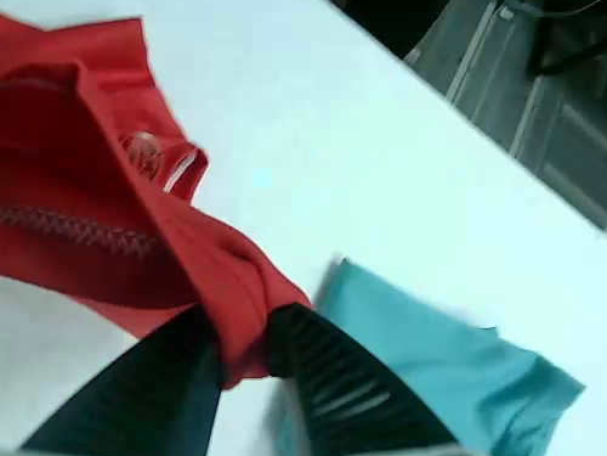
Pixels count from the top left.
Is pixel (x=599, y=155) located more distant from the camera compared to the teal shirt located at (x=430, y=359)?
Yep.
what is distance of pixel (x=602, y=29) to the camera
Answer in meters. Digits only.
1.591
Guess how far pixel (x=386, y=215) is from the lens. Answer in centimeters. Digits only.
37.7
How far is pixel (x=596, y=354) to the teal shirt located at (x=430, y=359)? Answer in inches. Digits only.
6.4
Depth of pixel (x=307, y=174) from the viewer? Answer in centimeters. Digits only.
36.1
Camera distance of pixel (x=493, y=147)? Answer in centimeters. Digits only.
43.4
